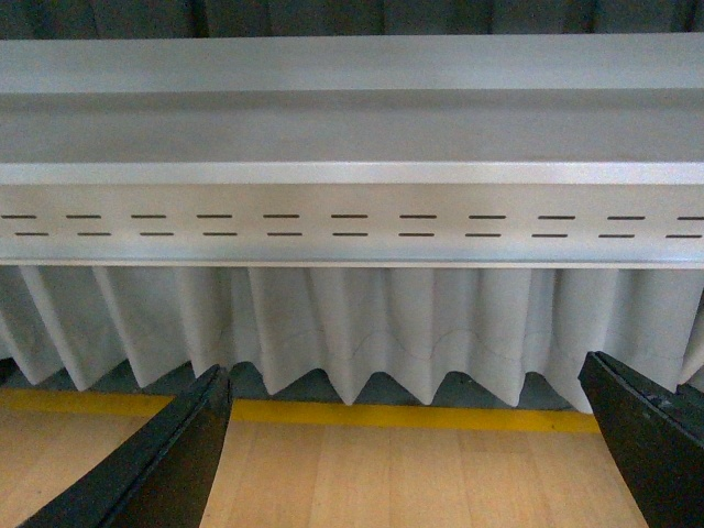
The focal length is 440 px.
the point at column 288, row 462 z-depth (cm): 72
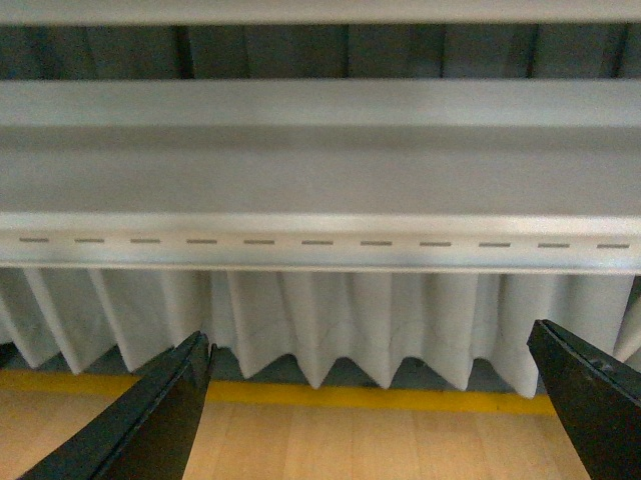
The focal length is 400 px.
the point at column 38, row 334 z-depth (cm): 80
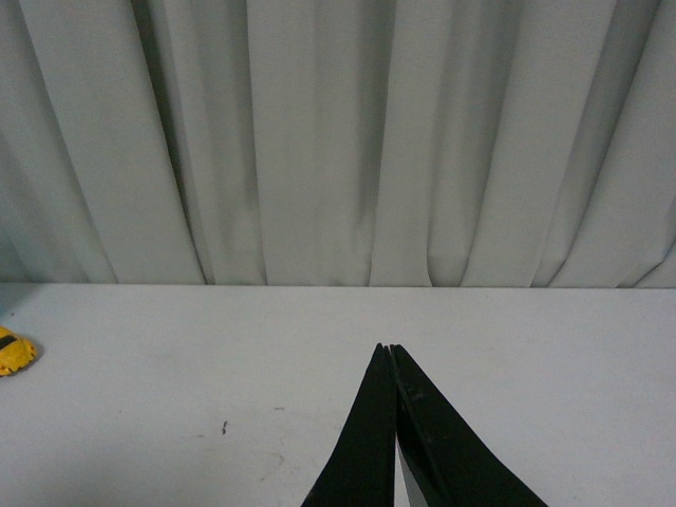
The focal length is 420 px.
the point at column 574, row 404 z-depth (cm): 42
